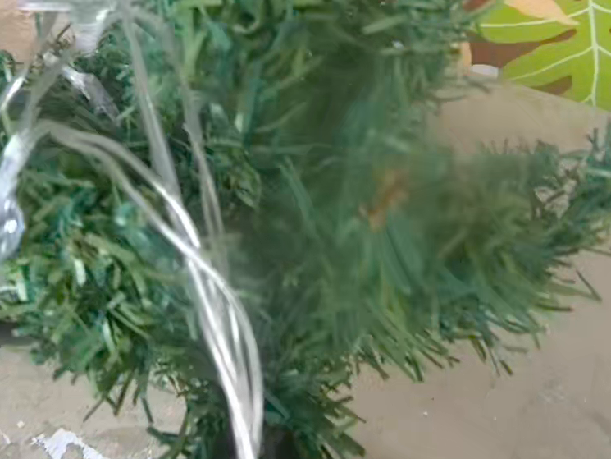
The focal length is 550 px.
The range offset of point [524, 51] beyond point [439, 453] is 16 centimeters.
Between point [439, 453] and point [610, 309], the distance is 15 centimeters.
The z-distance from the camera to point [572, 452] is 34 centimeters.
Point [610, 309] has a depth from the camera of 39 centimeters.
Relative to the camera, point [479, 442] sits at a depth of 34 centimeters.
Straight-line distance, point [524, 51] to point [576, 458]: 31 centimeters.
